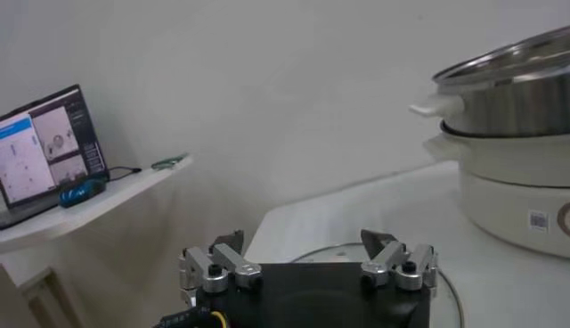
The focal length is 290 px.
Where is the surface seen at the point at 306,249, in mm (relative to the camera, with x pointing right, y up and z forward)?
(34, -146, 519)

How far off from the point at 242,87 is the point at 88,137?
15.71 inches

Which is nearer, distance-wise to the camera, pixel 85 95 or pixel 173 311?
pixel 85 95

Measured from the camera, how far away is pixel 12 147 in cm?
76.4

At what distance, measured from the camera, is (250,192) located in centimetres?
79.6

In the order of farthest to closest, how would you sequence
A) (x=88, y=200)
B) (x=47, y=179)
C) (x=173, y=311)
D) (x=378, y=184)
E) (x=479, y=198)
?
(x=173, y=311), (x=47, y=179), (x=378, y=184), (x=88, y=200), (x=479, y=198)

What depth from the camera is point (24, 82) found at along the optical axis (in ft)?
2.693

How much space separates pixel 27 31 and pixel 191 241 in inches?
28.33

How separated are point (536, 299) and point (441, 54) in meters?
0.510

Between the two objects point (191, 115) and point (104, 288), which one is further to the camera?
point (104, 288)

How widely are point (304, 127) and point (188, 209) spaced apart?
412 mm

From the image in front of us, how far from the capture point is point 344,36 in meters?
0.650

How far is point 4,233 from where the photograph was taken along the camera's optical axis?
1.508ft

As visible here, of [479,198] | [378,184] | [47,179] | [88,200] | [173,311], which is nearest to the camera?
[479,198]

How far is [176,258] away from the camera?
2.937ft

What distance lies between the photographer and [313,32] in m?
0.658

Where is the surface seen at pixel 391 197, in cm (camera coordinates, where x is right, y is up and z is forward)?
(21.3, -6.3, 59.9)

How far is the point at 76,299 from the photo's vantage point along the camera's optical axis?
1.011 metres

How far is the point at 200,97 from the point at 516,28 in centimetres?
71.2

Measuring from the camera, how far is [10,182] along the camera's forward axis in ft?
2.560

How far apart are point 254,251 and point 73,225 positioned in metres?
0.308

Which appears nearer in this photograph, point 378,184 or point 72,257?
point 378,184

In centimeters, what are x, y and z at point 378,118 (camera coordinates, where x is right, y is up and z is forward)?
(21.2, 11.4, 68.7)
